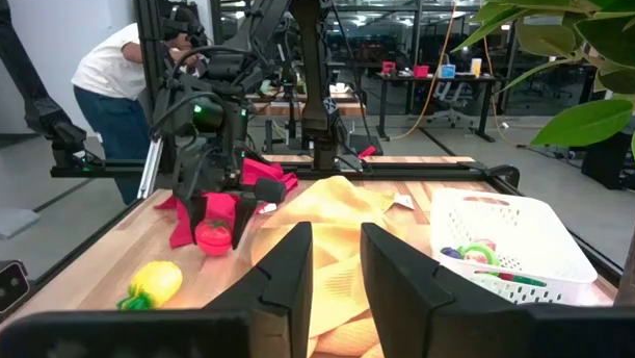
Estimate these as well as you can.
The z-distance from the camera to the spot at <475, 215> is 50.0 cm.
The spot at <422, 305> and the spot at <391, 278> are 1.6 cm apart.
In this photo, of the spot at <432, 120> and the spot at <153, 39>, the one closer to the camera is the spot at <153, 39>.
